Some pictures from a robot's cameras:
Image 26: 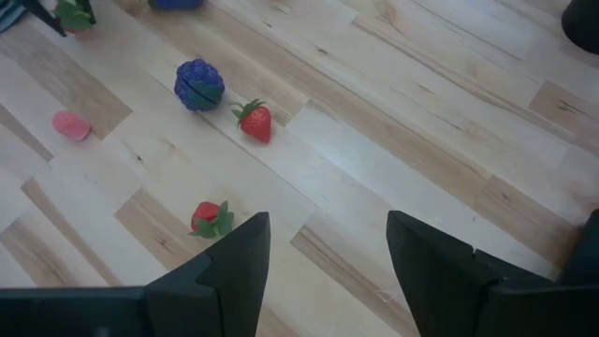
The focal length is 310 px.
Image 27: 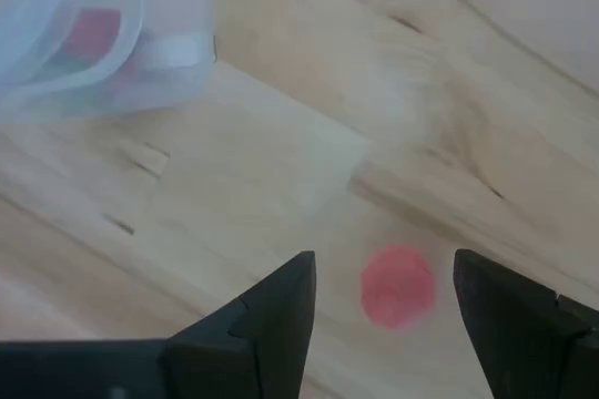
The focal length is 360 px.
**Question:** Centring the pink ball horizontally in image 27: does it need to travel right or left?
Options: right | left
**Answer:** left

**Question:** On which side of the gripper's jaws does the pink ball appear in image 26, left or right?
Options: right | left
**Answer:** left

